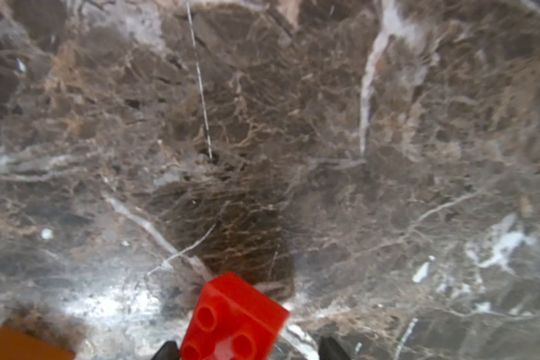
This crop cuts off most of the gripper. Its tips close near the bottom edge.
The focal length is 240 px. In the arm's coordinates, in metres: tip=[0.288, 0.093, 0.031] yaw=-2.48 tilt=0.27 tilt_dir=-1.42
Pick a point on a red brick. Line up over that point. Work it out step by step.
Red brick: at (234, 337)
Where the gripper would land: (251, 354)
Gap right in the image ≈ -0.007 m
Gap up in the image ≈ 0.013 m
Image right, in the arm's axes = (cos(yaw), sin(yaw)) = (cos(-2.48), sin(-2.48)) = (-0.789, -0.614)
Image up, in the arm's axes = (-sin(yaw), cos(yaw)) = (0.614, -0.789)
Move = gap right × image right + gap up × image up = -0.007 × (-0.789, -0.614) + 0.013 × (0.614, -0.789) = (0.014, -0.006) m
Target = tip + move = (0.288, 0.093) + (0.014, -0.006) = (0.302, 0.087) m
Length of the move = √(0.014² + (-0.006)²) = 0.015 m
Already lined up (within 0.02 m)? 0.015 < 0.02, so yes
